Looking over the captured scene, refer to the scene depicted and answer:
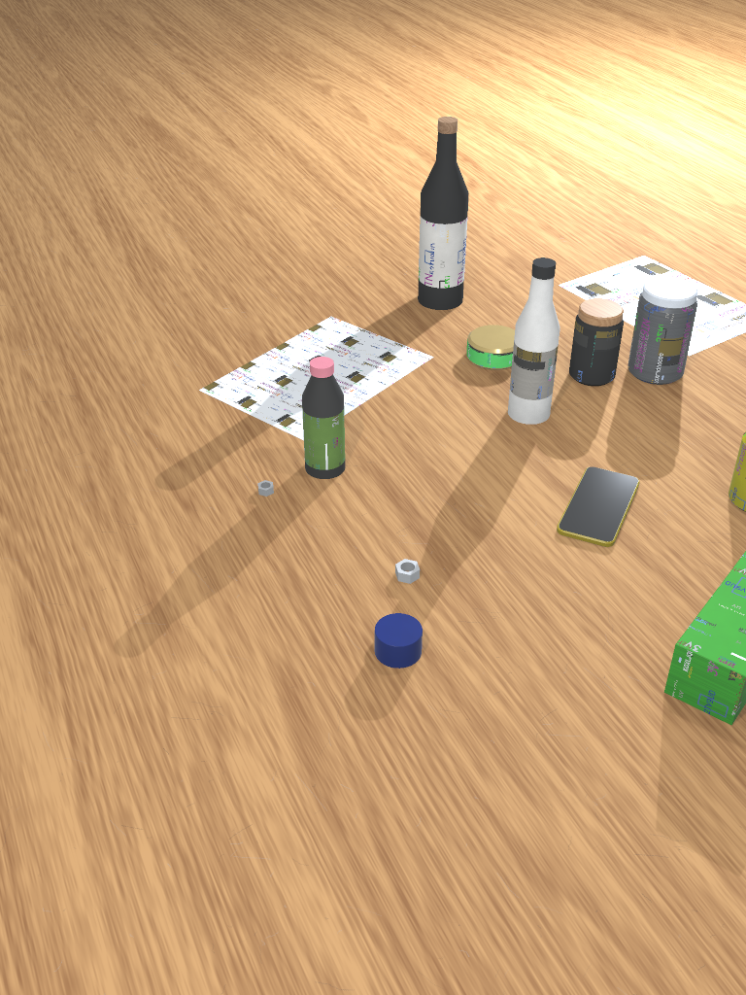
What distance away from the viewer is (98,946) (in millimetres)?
895

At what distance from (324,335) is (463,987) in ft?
3.560

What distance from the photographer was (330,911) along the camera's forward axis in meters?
0.921

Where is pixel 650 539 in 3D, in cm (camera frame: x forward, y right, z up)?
(131.7, 33.8, -5.1)

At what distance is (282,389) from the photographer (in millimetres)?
1594

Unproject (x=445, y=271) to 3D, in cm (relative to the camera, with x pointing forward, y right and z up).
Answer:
(175.1, 11.7, 36.6)

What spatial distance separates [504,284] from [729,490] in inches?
25.70

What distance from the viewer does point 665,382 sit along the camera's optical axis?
5.235 ft

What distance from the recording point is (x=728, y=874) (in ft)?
3.113

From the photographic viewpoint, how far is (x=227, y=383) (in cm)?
160.7

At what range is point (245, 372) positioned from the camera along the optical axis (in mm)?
1632

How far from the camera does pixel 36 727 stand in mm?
1082

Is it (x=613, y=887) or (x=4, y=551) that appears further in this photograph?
(x=4, y=551)

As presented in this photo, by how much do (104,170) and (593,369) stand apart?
4.115ft

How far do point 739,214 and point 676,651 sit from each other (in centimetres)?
131.7

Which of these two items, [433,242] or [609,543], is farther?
[433,242]

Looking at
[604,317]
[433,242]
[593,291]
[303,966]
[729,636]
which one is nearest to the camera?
[303,966]
